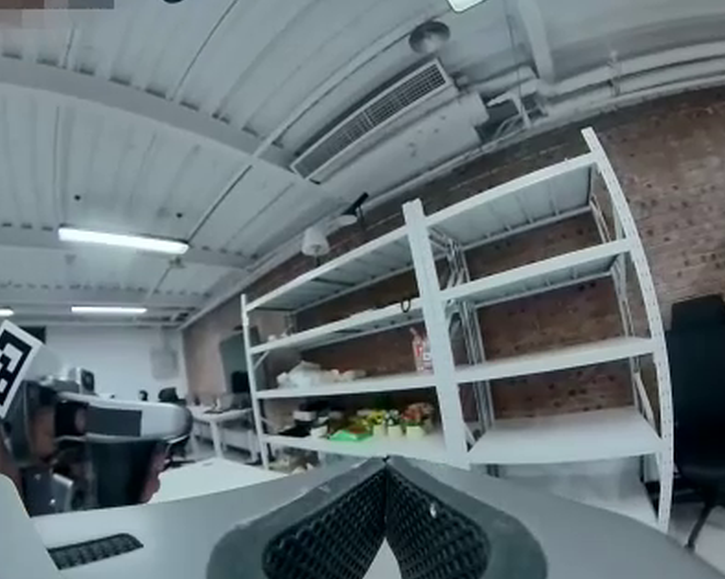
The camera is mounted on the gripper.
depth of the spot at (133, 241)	2.20 m.
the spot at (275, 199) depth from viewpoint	2.85 m.
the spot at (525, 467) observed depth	1.48 m.
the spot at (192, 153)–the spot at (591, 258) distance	2.71 m.
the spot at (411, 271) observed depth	2.27 m.
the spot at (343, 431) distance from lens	1.94 m.
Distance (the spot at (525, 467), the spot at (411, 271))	1.72 m.
